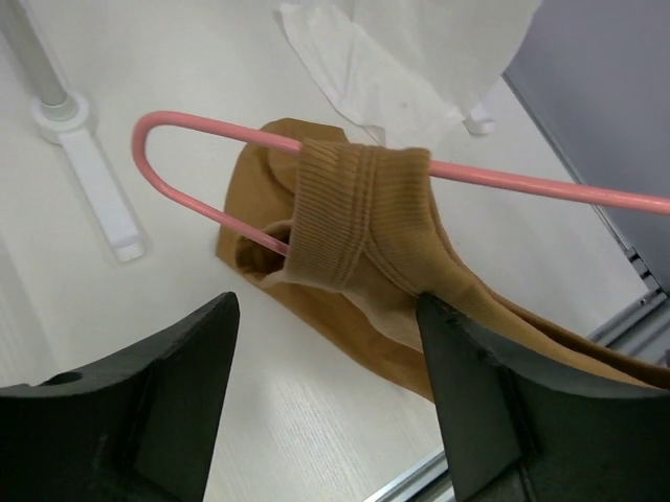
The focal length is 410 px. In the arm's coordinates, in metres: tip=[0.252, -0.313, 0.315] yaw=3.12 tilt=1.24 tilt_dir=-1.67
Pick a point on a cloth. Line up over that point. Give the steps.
Cloth: pixel (352, 208)
Going straight down, the gripper lands at: (263, 373)
Offset right in the image ≈ -0.002 m
Offset up in the image ≈ 0.022 m
Image right, in the arm's axes = (cos(yaw), sin(yaw)) = (cos(3.12), sin(3.12)) = (-1.000, 0.022)
Image up, in the arm's axes = (-sin(yaw), cos(yaw)) = (-0.022, -1.000)
Move = offset right × image right + offset up × image up = -0.002 × (-1.000, 0.022) + 0.022 × (-0.022, -1.000) = (0.002, -0.022) m
Target = tip + move = (0.252, -0.313) + (0.002, -0.022) = (0.254, -0.335) m
Length of the move = √(0.002² + (-0.022)²) = 0.022 m
Already lined up (within 0.02 m)? 0.022 ≥ 0.02, so no
